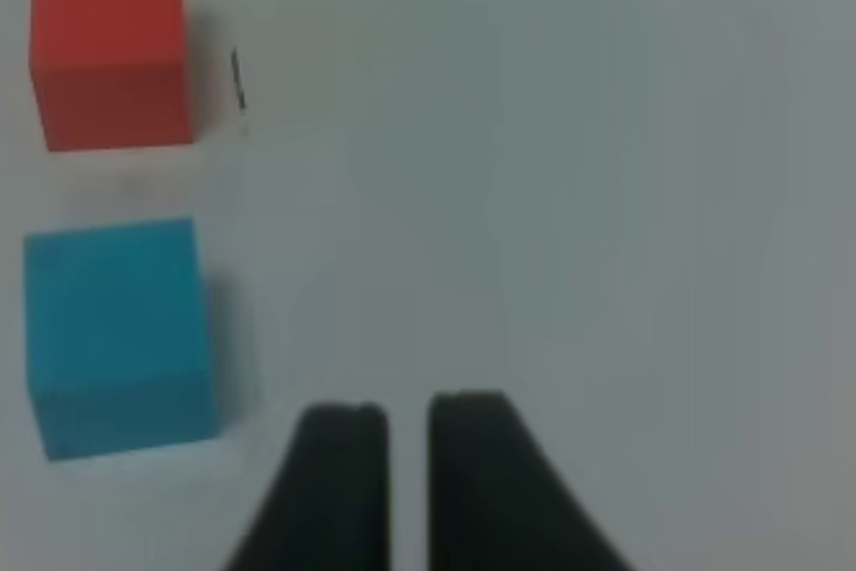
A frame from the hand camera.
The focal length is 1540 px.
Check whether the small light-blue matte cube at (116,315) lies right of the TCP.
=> Nope
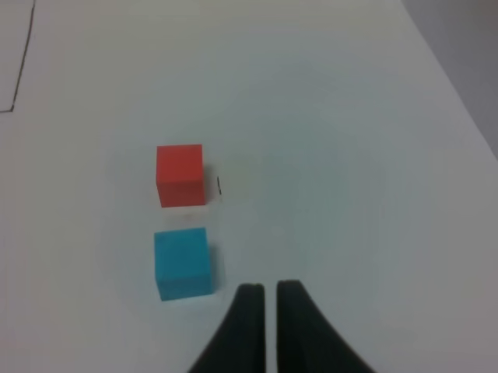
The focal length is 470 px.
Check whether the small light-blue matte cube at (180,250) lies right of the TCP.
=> Nope
